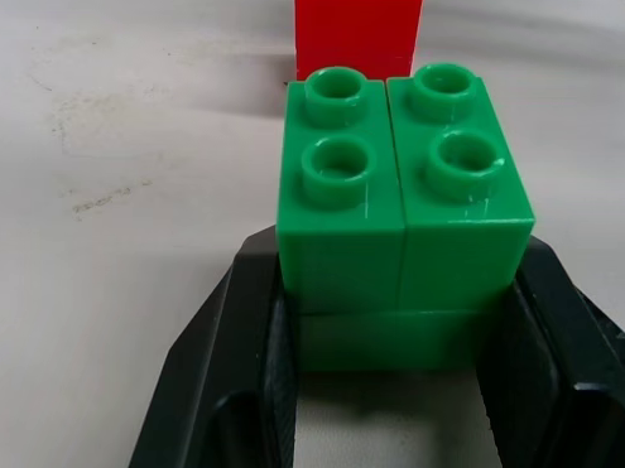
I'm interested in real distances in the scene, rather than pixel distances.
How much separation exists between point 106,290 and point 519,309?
0.250 ft

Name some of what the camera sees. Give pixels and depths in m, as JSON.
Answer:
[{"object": "red cube", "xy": [357, 0], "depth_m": 0.114}, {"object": "green cube", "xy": [402, 194], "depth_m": 0.067}]

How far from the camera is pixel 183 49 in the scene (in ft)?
0.546

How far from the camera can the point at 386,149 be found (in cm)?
7.5

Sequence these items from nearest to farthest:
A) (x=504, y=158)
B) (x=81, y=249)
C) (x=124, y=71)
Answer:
(x=504, y=158) → (x=81, y=249) → (x=124, y=71)

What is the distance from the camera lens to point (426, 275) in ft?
0.229

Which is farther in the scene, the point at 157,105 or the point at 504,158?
the point at 157,105

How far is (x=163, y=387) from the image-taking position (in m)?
0.063

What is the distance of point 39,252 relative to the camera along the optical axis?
10.8 cm

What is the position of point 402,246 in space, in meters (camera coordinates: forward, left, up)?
(0.066, -0.012, -0.002)

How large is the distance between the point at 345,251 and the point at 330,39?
0.081 m

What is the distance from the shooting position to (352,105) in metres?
0.077

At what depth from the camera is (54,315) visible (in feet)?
0.317

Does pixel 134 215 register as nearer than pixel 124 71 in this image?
Yes

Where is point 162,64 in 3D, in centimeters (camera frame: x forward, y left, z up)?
(16.0, 4.8, 5.5)

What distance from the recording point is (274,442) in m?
0.067
